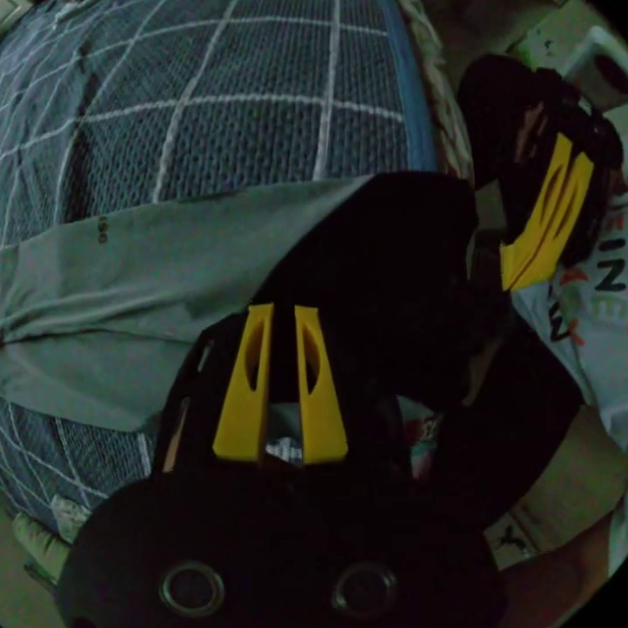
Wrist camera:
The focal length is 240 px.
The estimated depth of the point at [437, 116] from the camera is 25.6 cm.
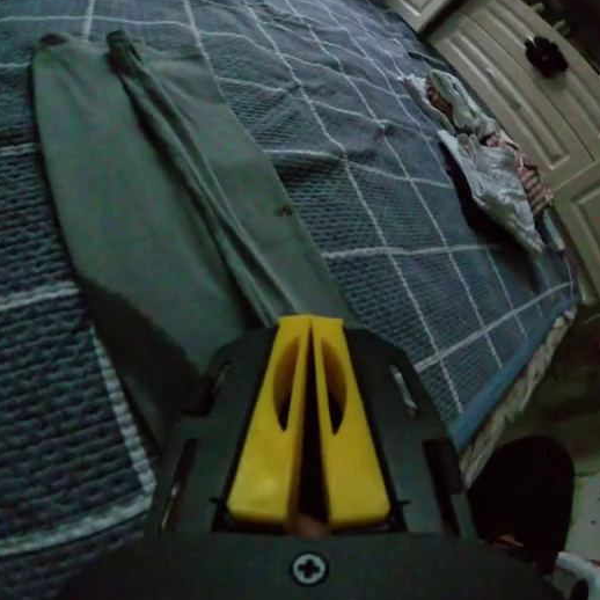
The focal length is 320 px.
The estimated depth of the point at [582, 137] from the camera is 98.7 cm.
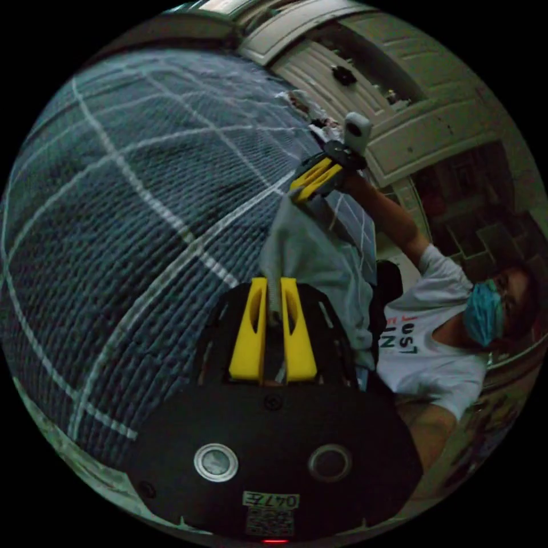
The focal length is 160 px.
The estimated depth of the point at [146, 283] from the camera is 12.4 cm.
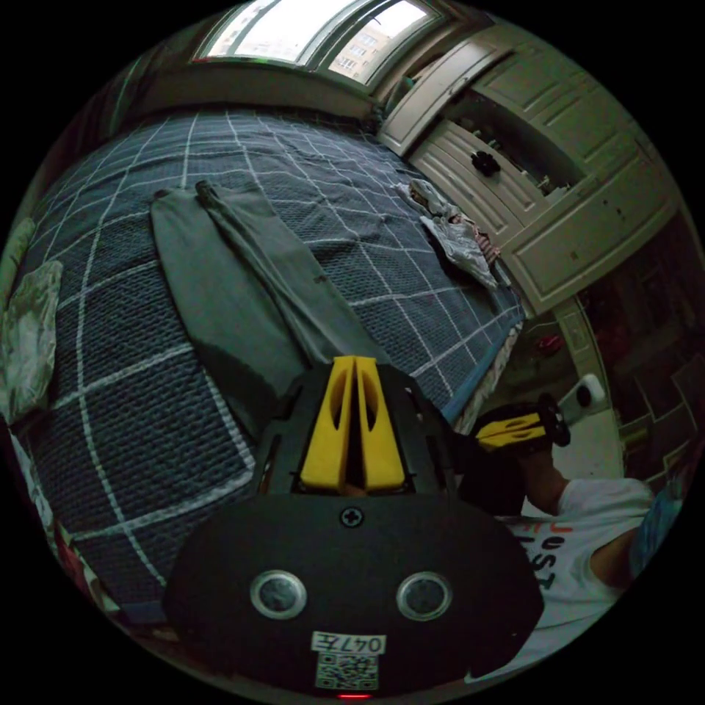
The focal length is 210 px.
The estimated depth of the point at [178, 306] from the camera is 22.3 cm.
